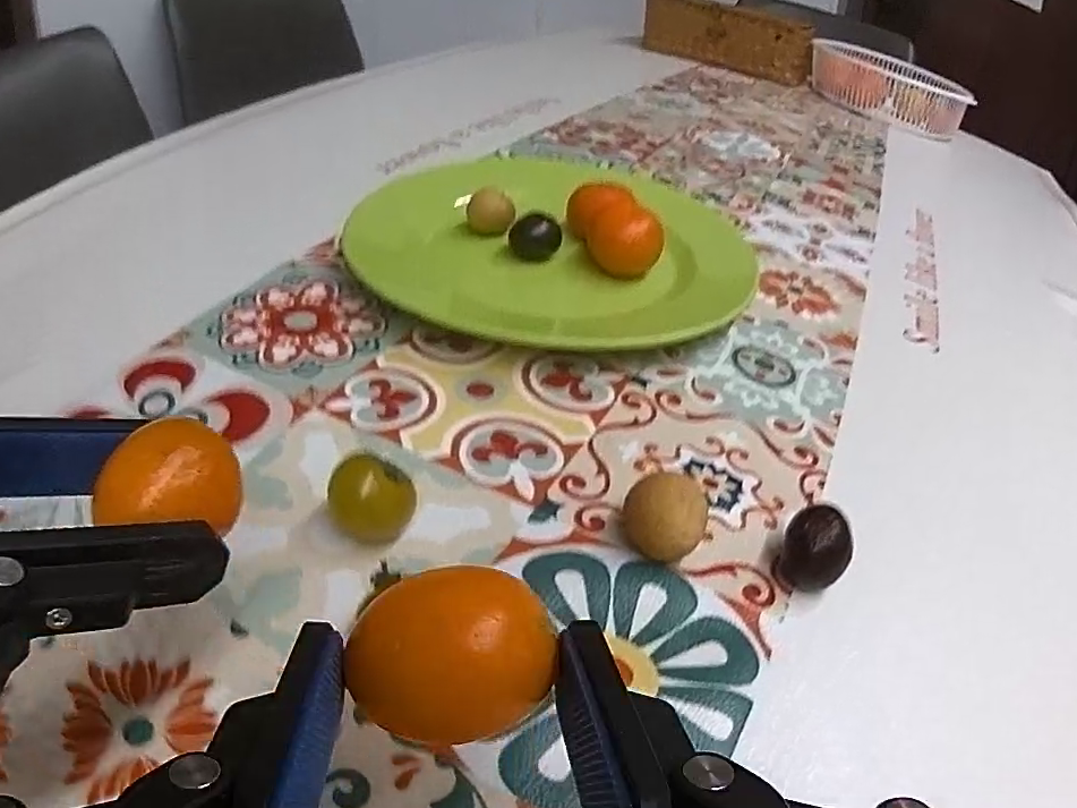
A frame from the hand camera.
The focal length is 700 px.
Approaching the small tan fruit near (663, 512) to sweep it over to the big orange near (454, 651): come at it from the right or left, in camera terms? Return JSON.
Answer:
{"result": "right"}
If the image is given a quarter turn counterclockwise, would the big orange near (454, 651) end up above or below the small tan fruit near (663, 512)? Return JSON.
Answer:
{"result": "below"}
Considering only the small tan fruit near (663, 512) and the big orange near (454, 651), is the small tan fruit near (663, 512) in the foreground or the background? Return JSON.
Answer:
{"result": "the background"}
